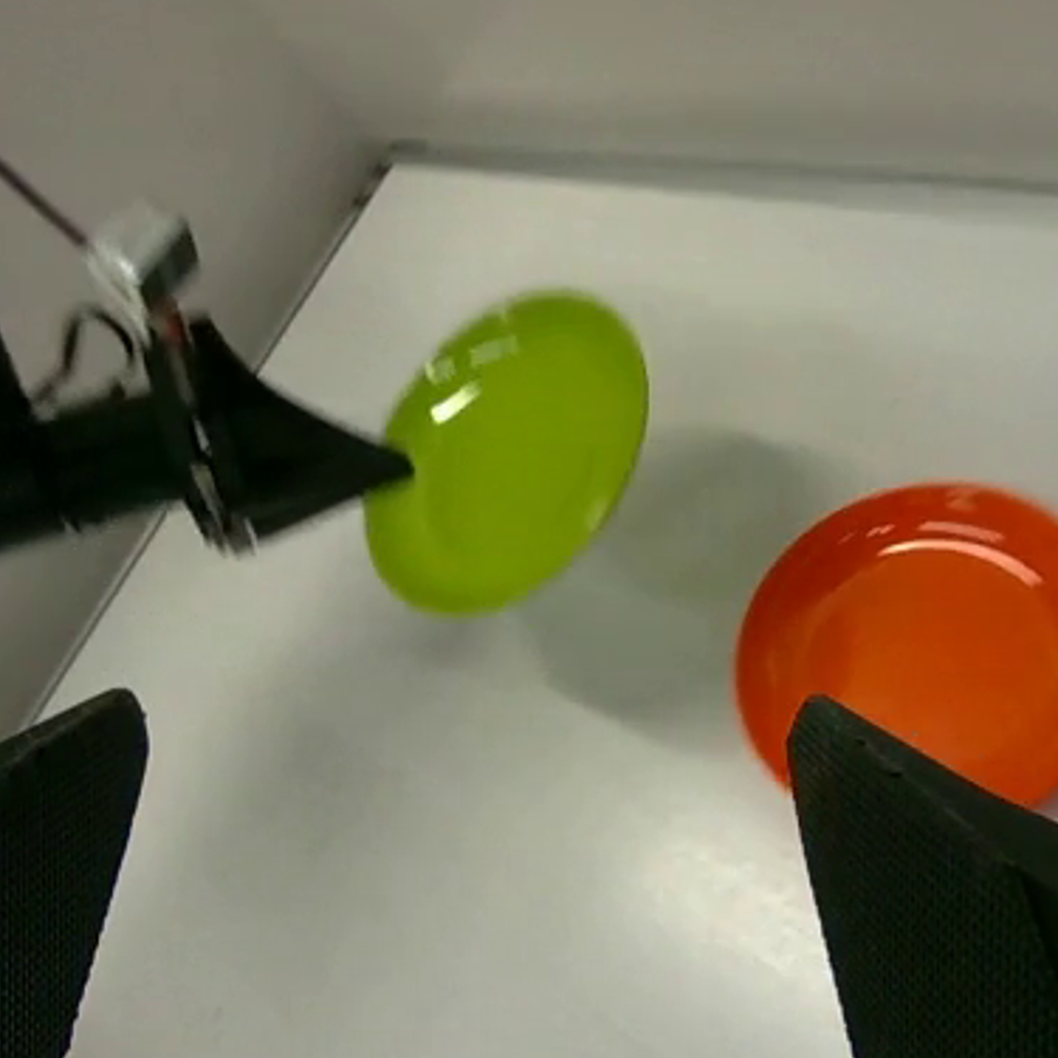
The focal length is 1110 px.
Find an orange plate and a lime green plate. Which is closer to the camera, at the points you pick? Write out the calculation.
Orange plate: at (943, 607), depth ≈ 44.9 cm
Lime green plate: at (517, 424), depth ≈ 49.9 cm
Comparison: 44.9 < 49.9
Answer: orange plate
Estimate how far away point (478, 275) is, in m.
0.728
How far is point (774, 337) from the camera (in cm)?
56.7
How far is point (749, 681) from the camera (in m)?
0.479
